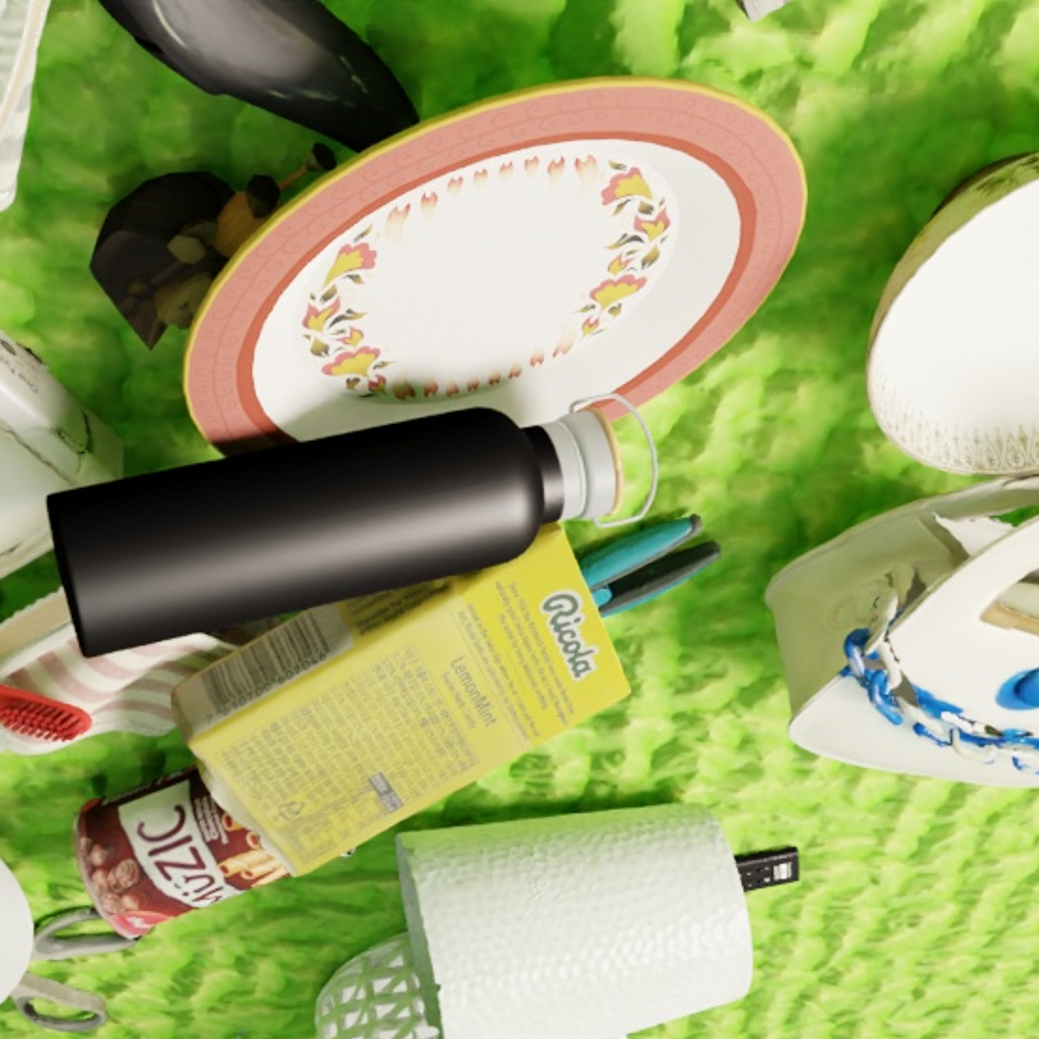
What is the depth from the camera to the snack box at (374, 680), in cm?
74.0
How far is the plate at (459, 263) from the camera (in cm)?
61.8
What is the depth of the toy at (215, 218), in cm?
59.1
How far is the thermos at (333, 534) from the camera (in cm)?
64.6
